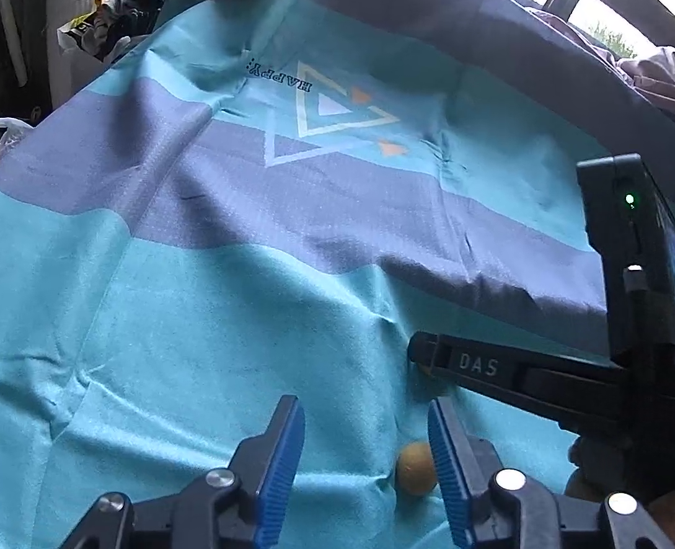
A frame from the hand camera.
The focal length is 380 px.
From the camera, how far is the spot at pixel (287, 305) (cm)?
~20.3 centimeters

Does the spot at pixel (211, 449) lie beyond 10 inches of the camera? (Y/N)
N

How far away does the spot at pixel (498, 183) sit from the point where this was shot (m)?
~0.399 meters

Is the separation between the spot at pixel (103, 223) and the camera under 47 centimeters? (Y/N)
Y

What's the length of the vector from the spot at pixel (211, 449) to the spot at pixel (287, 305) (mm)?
~85 millimeters

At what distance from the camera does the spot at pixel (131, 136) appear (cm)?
~26.5 centimeters

